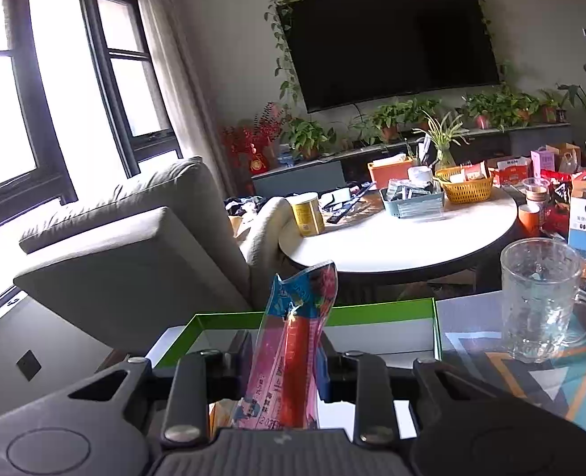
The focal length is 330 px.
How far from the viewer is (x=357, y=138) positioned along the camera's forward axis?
241.5 cm

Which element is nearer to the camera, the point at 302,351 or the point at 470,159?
the point at 302,351

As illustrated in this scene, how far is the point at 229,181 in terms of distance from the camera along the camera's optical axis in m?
2.506

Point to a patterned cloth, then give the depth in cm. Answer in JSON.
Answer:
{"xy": [514, 364], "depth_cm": 25.7}

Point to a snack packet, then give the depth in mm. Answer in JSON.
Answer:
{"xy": [293, 341], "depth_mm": 125}

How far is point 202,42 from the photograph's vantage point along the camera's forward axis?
2324mm

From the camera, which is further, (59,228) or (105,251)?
(59,228)

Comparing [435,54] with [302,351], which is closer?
[302,351]

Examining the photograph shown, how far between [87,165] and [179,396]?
6.077 feet

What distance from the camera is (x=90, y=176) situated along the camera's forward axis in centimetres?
153.2

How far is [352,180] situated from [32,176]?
6.630 feet

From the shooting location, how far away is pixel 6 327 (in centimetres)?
79.0

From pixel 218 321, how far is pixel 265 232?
0.585m

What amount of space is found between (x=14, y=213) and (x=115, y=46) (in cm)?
146.4

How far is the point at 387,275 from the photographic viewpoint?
2.272 ft

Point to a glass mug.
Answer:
(541, 301)

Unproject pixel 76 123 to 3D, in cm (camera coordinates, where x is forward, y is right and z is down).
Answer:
(144.6, -116.1, -64.0)

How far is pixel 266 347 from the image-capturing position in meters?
0.125

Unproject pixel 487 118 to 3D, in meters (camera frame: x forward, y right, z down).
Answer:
(2.061, 1.455, -0.909)

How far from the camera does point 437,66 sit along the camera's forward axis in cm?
212.4
